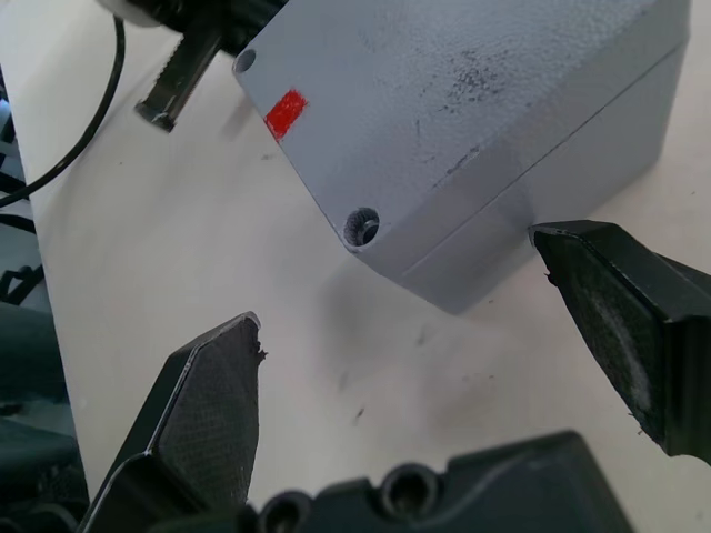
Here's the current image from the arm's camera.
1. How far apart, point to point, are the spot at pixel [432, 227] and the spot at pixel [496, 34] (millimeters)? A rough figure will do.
Estimated: 37 mm.
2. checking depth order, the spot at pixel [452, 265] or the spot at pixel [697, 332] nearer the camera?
The spot at pixel [697, 332], by the look of it.
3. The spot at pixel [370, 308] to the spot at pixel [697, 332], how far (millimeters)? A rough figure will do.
Straight line: 88 mm.
